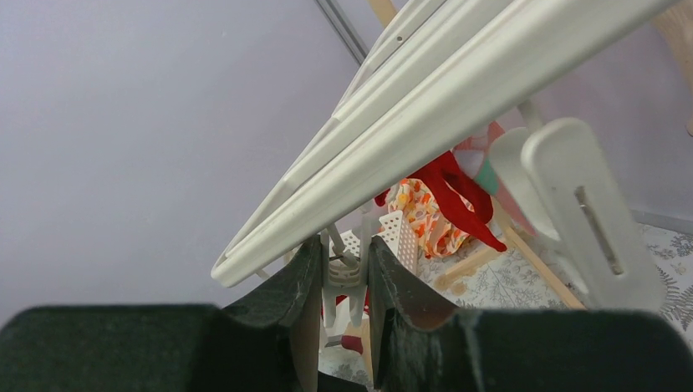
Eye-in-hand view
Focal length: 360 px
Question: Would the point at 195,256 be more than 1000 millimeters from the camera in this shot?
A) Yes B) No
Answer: B

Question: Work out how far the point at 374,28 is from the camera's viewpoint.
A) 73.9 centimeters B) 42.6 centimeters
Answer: A

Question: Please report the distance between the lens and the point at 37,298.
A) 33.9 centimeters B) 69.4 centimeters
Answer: B

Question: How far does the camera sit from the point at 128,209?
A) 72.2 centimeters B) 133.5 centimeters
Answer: A

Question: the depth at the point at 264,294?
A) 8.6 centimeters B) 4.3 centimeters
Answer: A

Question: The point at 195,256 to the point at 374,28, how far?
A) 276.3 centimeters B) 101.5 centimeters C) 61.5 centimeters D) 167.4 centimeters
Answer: C

